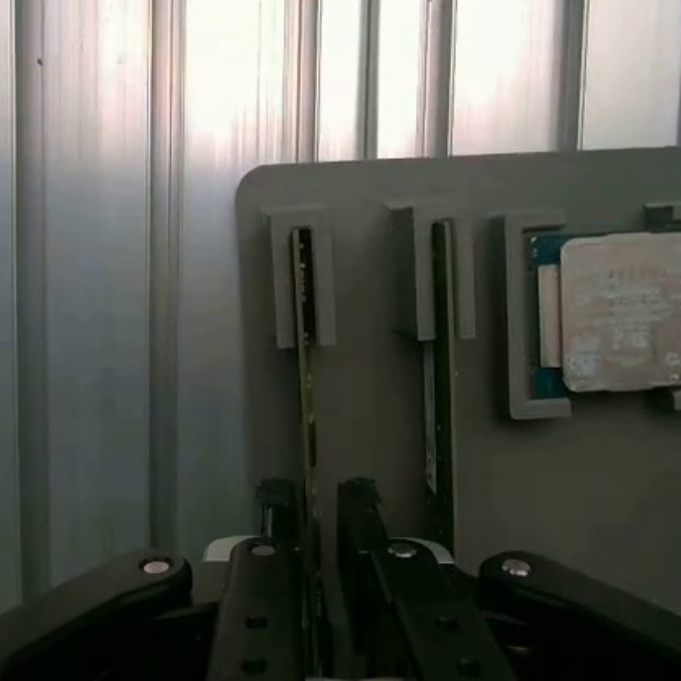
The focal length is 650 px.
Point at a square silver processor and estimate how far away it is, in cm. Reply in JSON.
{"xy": [634, 288], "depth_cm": 17.4}
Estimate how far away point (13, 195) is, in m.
0.189
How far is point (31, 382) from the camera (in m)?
0.194
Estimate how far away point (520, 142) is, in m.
0.192
